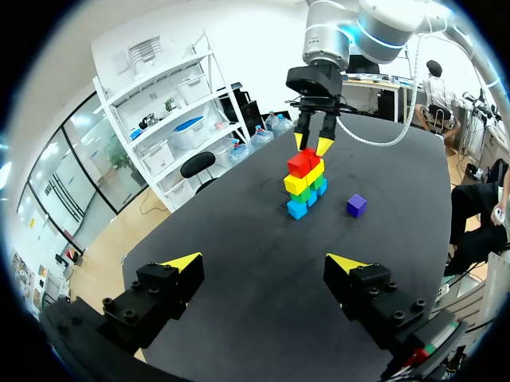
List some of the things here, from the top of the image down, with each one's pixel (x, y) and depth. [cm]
- clear plastic storage bin: [191, 90], 121.0 cm
- large plastic water bottle: [272, 119], 199.2 cm
- large plastic water bottle: [284, 124], 184.0 cm
- white metal shelf: [149, 131], 112.2 cm
- large plastic water bottle: [261, 137], 169.9 cm
- large plastic water bottle: [240, 152], 159.8 cm
- white metal shelf: [181, 159], 139.7 cm
- red cube: [314, 159], 30.9 cm
- office chair: [199, 162], 124.8 cm
- red cube: [299, 165], 29.0 cm
- yellow cube: [320, 167], 33.3 cm
- yellow cube: [295, 185], 30.5 cm
- green cube: [302, 197], 32.8 cm
- blue cube: [313, 197], 36.1 cm
- purple cube: [356, 205], 29.2 cm
- blue cube: [297, 210], 33.5 cm

